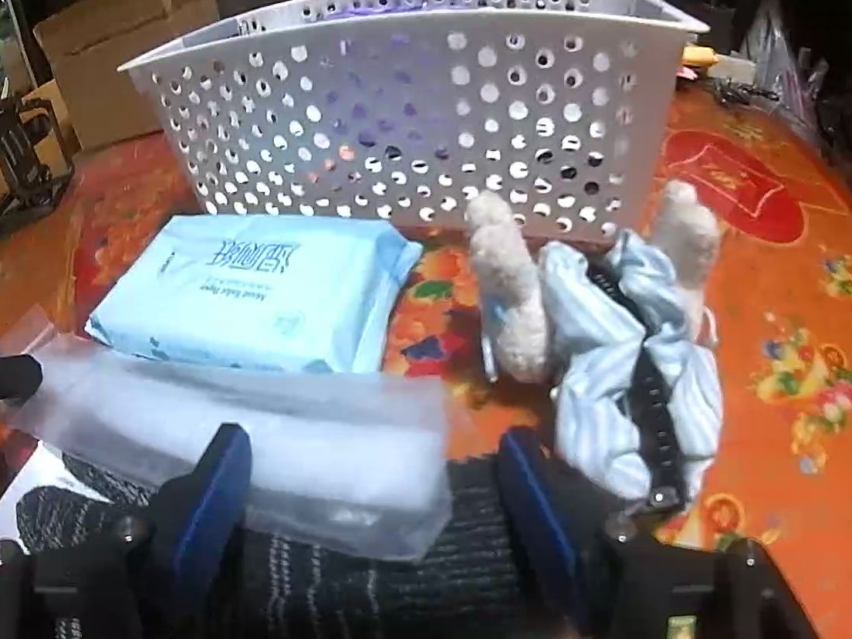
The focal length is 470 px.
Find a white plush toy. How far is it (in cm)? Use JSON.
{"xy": [510, 289], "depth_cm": 14.3}
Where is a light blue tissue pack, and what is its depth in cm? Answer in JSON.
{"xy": [255, 289], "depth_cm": 19.0}
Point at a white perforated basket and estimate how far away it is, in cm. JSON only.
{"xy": [417, 111], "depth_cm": 19.0}
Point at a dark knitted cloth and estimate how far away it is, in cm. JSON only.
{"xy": [363, 582], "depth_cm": 9.9}
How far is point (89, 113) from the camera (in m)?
0.490
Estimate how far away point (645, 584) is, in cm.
5.5
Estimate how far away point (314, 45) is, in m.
0.177
